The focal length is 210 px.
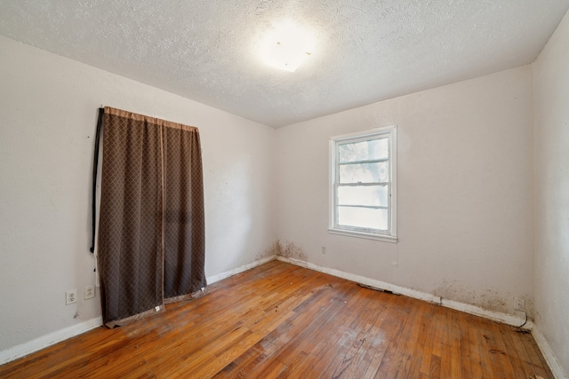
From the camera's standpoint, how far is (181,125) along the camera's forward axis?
8.67ft

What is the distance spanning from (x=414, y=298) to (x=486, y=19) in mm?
2703

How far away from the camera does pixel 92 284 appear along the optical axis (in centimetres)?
203

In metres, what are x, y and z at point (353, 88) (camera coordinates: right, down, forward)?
(0.79, -1.16, 2.46)

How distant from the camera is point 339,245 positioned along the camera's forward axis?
10.6 ft

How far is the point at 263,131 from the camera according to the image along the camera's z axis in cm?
387

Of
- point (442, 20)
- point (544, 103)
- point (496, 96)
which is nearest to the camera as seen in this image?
point (442, 20)

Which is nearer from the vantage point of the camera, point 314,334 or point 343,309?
point 314,334

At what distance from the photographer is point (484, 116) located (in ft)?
7.19

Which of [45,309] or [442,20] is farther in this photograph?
[45,309]

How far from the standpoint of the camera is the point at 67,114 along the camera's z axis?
1.92 metres

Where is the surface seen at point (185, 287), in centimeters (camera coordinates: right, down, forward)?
(-120, 118, 259)

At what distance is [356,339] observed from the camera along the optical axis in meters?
1.88

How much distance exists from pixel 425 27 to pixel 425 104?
1.20m

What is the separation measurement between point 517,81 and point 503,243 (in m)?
1.56

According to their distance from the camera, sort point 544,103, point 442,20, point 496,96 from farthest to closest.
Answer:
point 496,96 > point 544,103 > point 442,20

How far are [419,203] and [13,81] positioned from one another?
13.0 ft

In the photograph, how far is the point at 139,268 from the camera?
2232mm

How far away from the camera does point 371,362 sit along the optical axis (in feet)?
5.33

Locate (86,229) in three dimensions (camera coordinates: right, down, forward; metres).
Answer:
(-1.86, 0.38, 2.02)

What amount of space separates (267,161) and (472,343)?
3.39 m

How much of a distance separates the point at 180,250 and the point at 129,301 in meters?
0.66

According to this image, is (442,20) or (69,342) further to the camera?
(69,342)
